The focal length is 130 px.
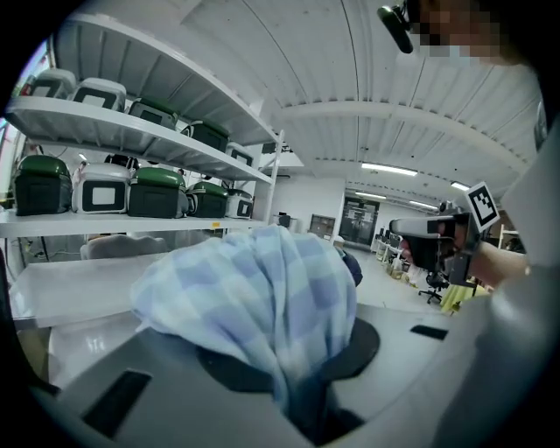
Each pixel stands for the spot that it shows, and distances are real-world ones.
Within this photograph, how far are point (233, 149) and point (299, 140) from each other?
2197 millimetres

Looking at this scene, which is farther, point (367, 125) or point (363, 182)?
point (363, 182)

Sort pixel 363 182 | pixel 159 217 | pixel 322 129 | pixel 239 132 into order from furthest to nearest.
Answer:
1. pixel 363 182
2. pixel 322 129
3. pixel 239 132
4. pixel 159 217

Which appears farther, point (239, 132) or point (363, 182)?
point (363, 182)

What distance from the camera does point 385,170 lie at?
2.155 m

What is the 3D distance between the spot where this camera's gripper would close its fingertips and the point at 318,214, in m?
4.709

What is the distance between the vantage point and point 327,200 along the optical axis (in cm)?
444.5

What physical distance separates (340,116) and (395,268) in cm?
374.3

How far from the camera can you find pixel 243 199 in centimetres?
130.3

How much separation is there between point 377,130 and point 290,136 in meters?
1.695

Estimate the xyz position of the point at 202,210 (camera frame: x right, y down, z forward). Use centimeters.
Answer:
(-61.2, -10.9, 92.2)

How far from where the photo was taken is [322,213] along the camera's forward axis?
4559 millimetres

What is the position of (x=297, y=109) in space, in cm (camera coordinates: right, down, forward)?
(24.6, -189.5, 176.1)

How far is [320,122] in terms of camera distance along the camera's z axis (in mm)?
2011

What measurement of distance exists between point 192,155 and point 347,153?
3313mm

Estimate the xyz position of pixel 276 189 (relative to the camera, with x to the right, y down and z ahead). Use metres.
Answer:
(-0.208, -1.419, 5.196)

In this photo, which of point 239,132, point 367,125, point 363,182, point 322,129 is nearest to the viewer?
point 239,132

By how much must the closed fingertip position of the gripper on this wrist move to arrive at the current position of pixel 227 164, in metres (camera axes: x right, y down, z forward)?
(-0.409, -0.497, 0.778)

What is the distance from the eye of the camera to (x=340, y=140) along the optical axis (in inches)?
93.85

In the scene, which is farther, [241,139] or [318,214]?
[318,214]

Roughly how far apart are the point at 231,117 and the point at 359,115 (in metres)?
1.726

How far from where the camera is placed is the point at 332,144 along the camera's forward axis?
263.6 cm

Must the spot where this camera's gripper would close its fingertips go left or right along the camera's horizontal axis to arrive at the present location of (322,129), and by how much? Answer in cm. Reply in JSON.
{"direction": "right", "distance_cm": 78.3}

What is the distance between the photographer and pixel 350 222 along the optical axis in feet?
16.656

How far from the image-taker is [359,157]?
9.289 feet

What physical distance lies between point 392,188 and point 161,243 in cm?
608.5
